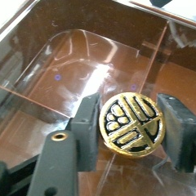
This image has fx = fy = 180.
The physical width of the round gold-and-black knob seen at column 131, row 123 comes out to 3.3 cm.
